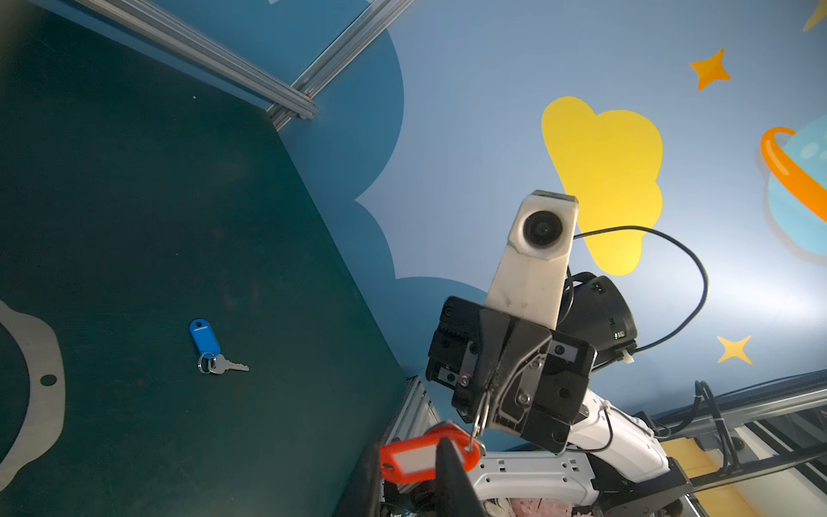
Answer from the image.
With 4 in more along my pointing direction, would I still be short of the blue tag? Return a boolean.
true
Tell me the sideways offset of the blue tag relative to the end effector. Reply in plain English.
9.6 in left, roughly.
